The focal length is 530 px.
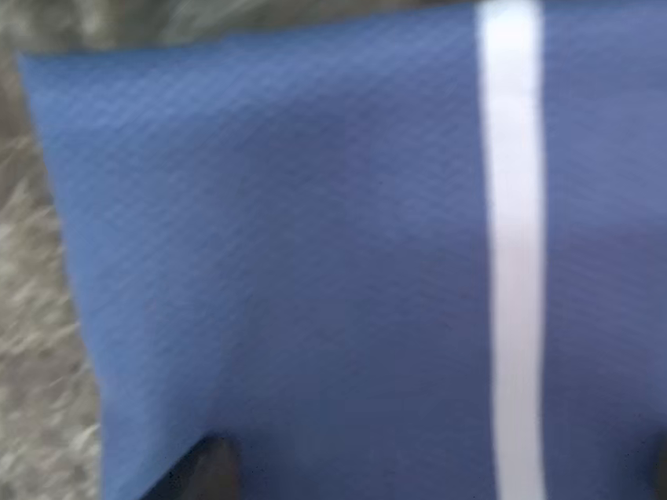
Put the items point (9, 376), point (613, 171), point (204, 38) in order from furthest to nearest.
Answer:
point (9, 376) > point (204, 38) > point (613, 171)

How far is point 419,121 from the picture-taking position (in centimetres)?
8.8

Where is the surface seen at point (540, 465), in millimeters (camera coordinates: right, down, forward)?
(39, 37, 98)

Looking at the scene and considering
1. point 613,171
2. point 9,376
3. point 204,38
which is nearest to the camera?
point 613,171

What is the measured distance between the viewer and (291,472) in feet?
0.348

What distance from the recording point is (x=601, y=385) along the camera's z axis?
9.3 cm

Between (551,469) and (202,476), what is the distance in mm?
60

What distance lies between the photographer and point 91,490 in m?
0.127

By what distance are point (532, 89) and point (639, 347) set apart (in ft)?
0.157

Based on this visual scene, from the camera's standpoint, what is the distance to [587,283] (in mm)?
89

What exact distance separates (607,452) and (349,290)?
0.055m

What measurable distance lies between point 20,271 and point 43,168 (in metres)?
0.020

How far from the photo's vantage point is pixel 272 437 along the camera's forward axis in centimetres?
10.6

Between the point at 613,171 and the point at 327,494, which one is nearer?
the point at 613,171

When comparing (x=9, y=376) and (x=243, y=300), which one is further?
(x=9, y=376)

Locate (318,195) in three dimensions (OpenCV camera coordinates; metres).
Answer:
(-0.002, -0.009, 0.094)

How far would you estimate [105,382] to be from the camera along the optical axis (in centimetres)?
11.2

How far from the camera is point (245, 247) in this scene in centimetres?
9.9

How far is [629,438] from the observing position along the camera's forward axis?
94mm

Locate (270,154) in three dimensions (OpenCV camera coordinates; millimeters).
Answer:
(-10, -16, 94)

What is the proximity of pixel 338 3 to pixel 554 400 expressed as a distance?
80mm

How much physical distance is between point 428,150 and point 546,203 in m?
0.023
